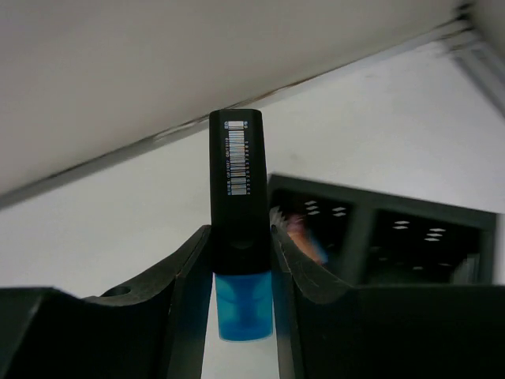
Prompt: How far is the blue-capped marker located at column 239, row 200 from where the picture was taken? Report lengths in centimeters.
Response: That's 14 centimeters.

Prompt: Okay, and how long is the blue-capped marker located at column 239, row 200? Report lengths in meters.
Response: Around 0.10 meters long.

